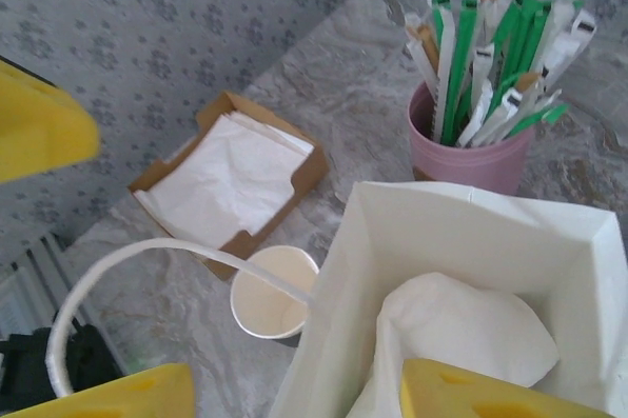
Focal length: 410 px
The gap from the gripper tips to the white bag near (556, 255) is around 0.170 m.
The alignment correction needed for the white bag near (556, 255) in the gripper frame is 0.130 m to the right and 0.028 m down.
